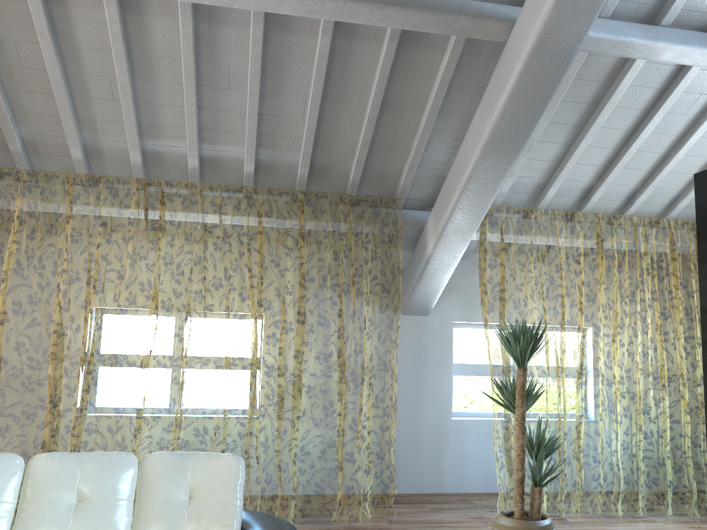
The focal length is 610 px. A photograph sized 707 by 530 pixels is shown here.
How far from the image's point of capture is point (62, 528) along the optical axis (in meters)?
2.57

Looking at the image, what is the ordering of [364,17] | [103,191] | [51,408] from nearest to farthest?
[364,17] → [103,191] → [51,408]

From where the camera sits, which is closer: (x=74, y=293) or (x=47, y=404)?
(x=74, y=293)

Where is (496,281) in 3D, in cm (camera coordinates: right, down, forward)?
(266, 31, 1138)

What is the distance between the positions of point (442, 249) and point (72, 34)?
120 inches

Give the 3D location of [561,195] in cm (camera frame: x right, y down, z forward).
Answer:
(184, -61, 541)

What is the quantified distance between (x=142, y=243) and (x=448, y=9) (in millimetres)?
8339

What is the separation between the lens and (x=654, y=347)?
11.7m

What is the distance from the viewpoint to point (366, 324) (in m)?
10.2

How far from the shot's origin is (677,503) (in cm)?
1086

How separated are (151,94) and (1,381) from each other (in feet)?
25.0

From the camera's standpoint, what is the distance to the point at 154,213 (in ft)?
34.6

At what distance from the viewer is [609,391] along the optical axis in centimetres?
1133

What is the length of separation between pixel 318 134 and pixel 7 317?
25.8 ft

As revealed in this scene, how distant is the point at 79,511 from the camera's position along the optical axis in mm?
2628

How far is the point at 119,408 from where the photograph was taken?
31.0 ft

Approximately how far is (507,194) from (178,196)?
6.87 meters

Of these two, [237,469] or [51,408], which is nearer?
[237,469]

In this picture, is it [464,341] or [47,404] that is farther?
[47,404]

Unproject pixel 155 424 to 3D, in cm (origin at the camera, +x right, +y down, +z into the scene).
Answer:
(-320, 257, 988)

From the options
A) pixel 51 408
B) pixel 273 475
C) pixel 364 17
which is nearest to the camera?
pixel 364 17

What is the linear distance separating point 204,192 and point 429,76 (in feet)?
23.4

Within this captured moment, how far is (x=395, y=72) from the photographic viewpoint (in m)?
4.20
